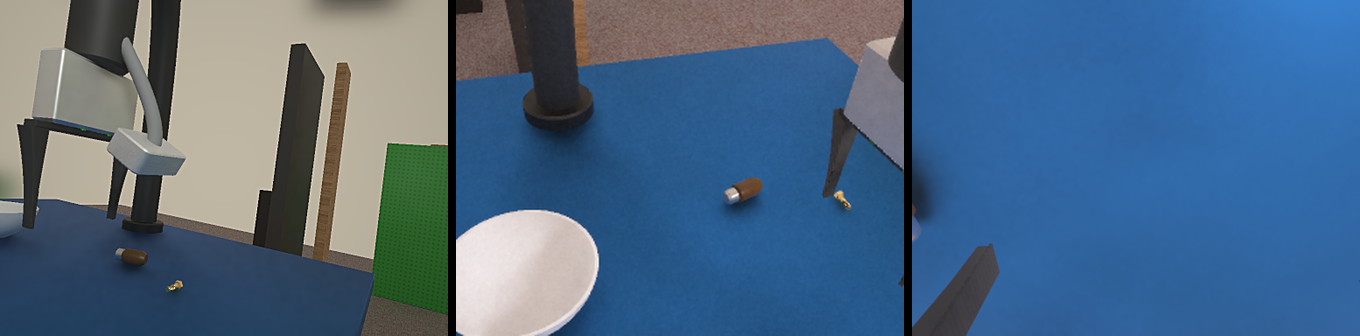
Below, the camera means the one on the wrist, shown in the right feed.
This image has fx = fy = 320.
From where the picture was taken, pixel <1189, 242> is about 6.9 in away.
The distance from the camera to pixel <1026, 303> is 8.0 in.
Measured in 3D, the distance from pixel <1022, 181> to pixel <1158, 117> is 3.0 in.
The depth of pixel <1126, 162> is 6.1 in.
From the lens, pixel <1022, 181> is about 6.4 in away.
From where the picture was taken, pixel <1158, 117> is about 5.6 in away.
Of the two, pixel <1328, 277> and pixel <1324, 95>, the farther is pixel <1328, 277>.
